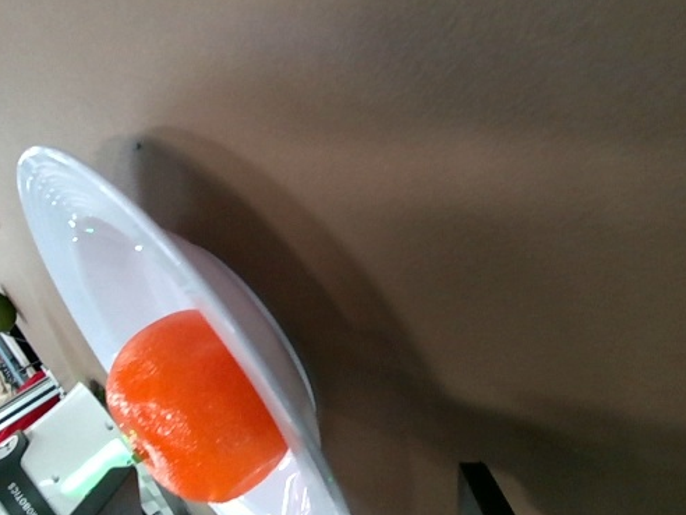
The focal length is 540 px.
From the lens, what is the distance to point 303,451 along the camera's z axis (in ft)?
0.473

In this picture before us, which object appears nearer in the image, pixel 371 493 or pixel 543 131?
pixel 543 131

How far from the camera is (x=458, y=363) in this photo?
143mm

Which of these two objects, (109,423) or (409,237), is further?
(109,423)

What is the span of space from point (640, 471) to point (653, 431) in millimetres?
13

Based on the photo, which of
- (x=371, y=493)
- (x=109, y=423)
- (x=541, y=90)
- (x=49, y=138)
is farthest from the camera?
(x=109, y=423)

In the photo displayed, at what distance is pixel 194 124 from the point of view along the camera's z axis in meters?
0.178

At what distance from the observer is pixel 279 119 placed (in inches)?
5.72

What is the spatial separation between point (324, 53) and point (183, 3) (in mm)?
54

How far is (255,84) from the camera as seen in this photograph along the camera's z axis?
0.476 feet

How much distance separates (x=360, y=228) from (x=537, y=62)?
65 millimetres

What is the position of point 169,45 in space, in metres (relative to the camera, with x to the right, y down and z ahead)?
(-0.053, -0.064, 0.165)

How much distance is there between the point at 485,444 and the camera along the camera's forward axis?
0.496 feet

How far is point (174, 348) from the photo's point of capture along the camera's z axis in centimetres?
17.9

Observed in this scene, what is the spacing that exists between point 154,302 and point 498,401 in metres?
0.186

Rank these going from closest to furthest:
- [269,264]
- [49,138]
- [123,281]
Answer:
[269,264] → [123,281] → [49,138]

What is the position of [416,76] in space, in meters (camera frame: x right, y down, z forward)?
(0.014, -0.036, 0.107)

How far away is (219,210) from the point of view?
0.196m

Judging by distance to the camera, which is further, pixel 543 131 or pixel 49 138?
pixel 49 138

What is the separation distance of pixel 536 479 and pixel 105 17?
0.654ft

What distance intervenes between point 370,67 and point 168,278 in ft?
0.522

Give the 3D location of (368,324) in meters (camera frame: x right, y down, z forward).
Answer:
(0.008, 0.020, 0.163)

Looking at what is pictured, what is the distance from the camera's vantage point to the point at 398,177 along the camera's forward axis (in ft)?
0.409
